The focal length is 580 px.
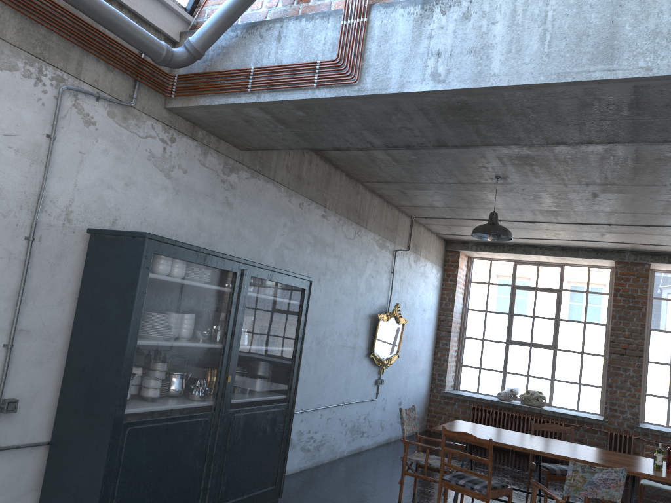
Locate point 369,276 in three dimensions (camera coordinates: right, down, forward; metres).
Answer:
(0.51, 0.38, 8.74)

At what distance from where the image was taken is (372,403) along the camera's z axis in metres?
9.17

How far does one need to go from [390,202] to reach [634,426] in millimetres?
5791

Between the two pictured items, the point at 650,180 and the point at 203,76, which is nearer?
the point at 203,76

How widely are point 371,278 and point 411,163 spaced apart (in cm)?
235

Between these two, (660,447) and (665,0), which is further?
(660,447)

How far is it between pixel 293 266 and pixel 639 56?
14.3 ft

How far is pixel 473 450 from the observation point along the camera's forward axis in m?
10.2

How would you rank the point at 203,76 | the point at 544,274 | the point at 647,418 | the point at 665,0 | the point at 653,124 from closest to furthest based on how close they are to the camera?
the point at 665,0 → the point at 653,124 → the point at 203,76 → the point at 647,418 → the point at 544,274

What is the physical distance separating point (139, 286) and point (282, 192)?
110 inches

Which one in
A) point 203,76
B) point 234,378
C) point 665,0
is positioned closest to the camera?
point 665,0

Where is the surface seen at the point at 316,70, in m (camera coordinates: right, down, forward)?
(-0.14, -1.30, 4.18)

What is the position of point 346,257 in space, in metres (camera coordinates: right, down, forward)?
(0.16, 0.08, 8.02)

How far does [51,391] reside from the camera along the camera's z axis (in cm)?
404

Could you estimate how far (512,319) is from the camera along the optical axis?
39.7 feet

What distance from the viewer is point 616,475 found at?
4876 millimetres

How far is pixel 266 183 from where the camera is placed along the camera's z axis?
6184mm

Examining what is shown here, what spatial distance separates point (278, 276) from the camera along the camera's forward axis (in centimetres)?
543

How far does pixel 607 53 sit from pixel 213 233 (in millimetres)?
3587

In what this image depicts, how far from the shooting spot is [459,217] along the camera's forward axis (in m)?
9.74

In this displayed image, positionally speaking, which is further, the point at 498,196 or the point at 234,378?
the point at 498,196

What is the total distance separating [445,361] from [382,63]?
28.9 ft

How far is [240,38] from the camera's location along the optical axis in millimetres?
4557
